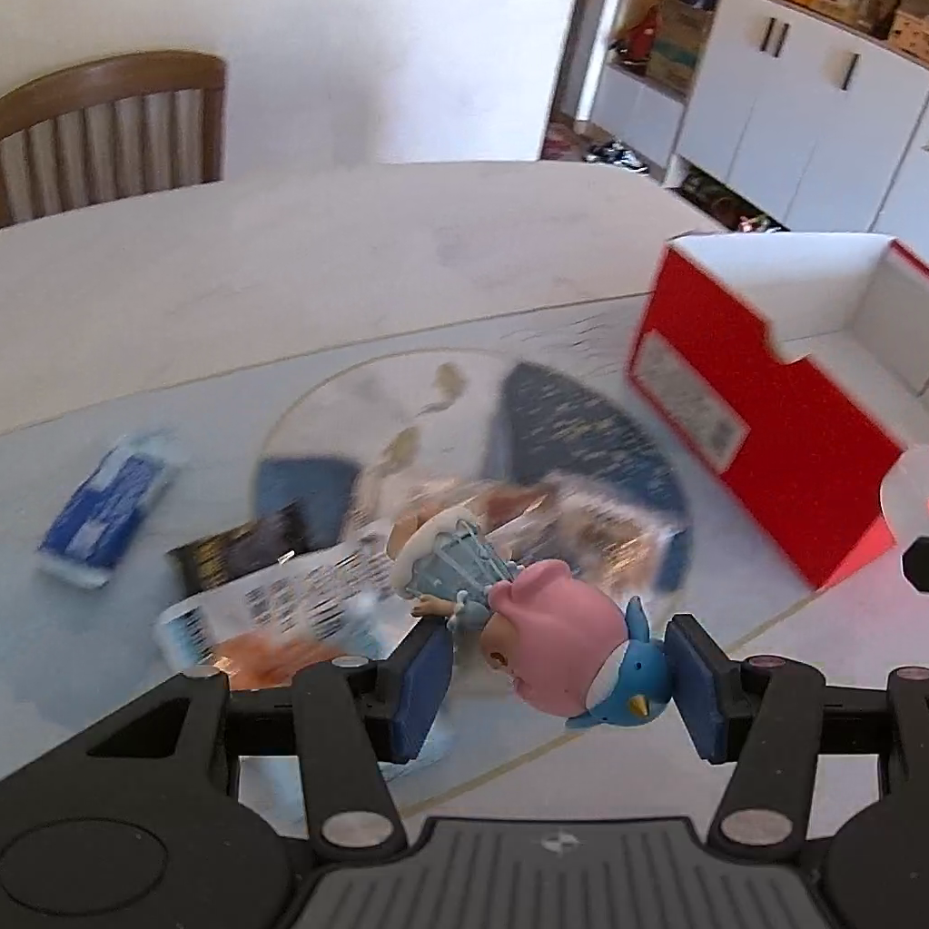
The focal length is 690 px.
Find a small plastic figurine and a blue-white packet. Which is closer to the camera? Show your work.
Small plastic figurine: pixel (588, 662), depth ≈ 12.7 cm
Blue-white packet: pixel (83, 548), depth ≈ 28.2 cm
Comparison: 12.7 < 28.2
Answer: small plastic figurine
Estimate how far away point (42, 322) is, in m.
0.41
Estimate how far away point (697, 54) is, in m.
2.33
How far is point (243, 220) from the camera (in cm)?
55.4
